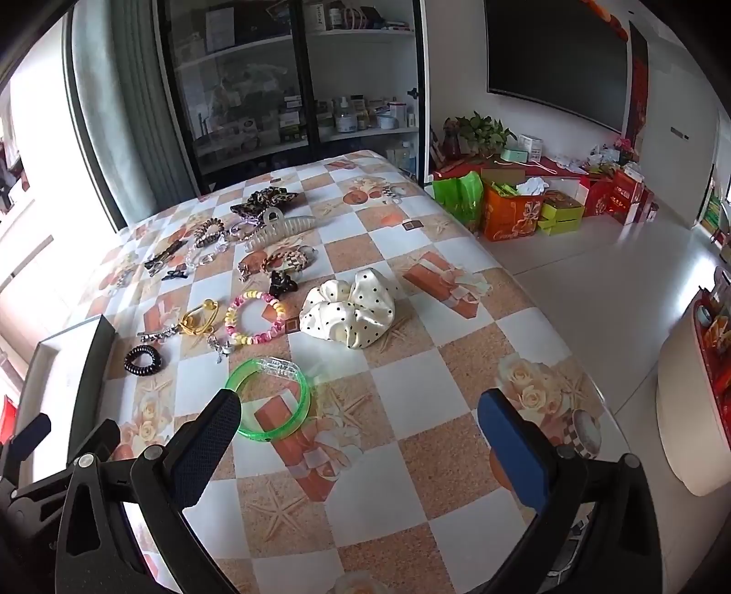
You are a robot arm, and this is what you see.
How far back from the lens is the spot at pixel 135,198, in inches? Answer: The depth is 20.6 in.
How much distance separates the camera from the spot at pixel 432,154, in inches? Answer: The spot at pixel 432,154 sits about 44.3 in away.
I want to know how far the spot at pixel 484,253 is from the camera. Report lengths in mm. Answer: That's 314 mm.
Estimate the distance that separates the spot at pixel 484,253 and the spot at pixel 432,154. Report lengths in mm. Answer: approx 1060 mm
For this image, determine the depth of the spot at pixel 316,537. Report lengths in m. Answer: The spot at pixel 316,537 sits about 0.145 m away.
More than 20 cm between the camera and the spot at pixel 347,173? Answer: Yes.
